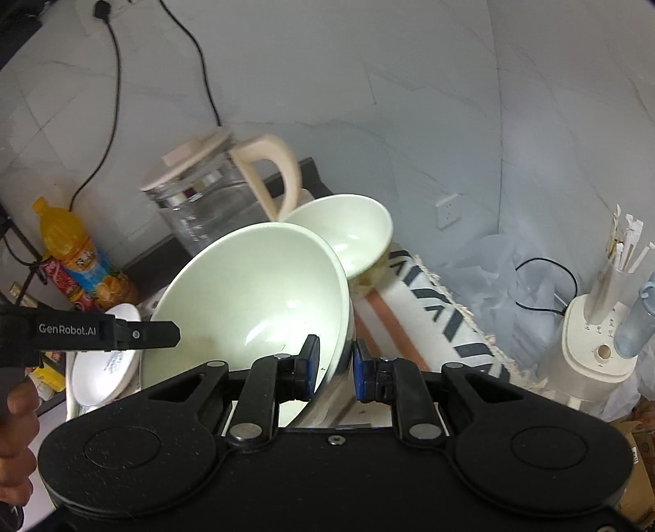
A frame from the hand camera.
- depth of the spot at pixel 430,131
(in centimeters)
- about 61.6 cm
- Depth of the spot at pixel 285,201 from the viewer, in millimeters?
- about 397 mm
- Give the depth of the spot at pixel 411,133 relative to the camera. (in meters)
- about 0.600 m
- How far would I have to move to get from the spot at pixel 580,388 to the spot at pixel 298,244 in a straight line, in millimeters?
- about 613 mm
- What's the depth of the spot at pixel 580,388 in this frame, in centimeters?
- about 42.3 cm
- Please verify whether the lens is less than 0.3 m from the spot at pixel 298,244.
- yep
